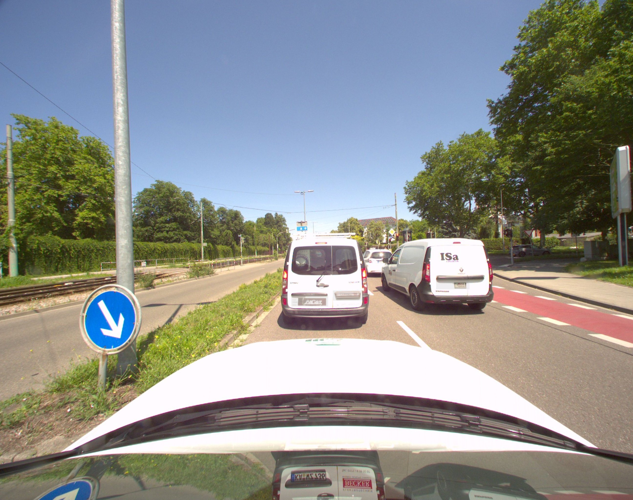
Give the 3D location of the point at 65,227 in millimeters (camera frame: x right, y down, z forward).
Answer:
(-26224, -2154, 24291)

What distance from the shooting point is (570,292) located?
24.0 feet

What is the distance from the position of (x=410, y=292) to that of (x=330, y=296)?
9.07 feet

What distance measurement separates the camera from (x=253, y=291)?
7.71 m

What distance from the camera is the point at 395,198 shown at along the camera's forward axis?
40466 mm

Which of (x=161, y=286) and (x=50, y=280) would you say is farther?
(x=50, y=280)

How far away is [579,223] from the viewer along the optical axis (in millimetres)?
18728

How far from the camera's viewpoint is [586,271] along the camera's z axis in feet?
35.9

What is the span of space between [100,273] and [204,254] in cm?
2214

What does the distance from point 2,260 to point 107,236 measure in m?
9.09

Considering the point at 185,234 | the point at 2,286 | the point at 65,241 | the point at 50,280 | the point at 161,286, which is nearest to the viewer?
the point at 161,286

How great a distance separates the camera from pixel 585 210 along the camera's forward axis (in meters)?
16.2

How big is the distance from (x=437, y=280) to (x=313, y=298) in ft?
9.89

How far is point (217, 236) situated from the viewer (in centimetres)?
5407

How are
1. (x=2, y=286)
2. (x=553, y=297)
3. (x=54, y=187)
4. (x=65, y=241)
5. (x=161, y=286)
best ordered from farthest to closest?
(x=54, y=187)
(x=65, y=241)
(x=2, y=286)
(x=161, y=286)
(x=553, y=297)

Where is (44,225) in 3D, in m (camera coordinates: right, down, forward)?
(-24.99, -2.01, 21.38)

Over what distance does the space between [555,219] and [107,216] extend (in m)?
38.8

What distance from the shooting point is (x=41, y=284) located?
13.8 meters

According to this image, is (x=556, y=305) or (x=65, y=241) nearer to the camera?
(x=556, y=305)

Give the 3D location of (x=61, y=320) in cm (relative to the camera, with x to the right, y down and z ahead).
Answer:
(-634, 175, 578)

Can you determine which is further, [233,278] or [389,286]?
[233,278]

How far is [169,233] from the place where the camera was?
40.0 m

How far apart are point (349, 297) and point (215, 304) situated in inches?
141
